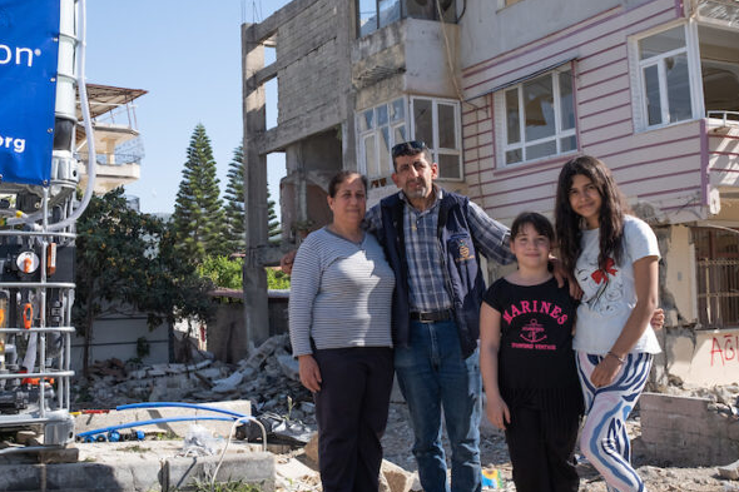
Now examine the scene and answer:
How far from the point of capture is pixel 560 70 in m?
15.1

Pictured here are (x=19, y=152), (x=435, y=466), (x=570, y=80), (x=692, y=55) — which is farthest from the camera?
(x=570, y=80)

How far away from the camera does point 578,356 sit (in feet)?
13.6

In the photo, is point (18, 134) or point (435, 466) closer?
point (435, 466)

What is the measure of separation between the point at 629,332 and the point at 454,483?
4.36 ft

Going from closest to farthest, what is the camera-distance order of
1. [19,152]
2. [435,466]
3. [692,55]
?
[435,466]
[19,152]
[692,55]

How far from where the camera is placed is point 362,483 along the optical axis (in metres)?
4.63

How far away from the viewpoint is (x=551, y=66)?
15060mm

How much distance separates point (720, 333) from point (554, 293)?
1114cm

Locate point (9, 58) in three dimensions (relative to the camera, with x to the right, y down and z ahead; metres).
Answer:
(-2.51, -1.31, 5.48)

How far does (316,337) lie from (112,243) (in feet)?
57.8

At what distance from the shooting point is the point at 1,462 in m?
5.24

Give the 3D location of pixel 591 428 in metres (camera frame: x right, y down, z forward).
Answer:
(1.03, 0.84, 3.97)

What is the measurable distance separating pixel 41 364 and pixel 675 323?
36.3 ft

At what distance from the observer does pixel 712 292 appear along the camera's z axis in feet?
47.0

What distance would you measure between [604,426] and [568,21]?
40.4ft

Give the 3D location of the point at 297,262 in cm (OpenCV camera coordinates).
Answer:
(-41, 9, 462)

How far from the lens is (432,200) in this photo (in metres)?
4.73

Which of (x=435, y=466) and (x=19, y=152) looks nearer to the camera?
(x=435, y=466)

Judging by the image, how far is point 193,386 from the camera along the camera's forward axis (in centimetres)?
2048

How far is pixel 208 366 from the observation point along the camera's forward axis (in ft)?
74.4

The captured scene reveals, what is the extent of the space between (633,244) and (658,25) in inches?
412

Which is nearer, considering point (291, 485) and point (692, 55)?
point (291, 485)
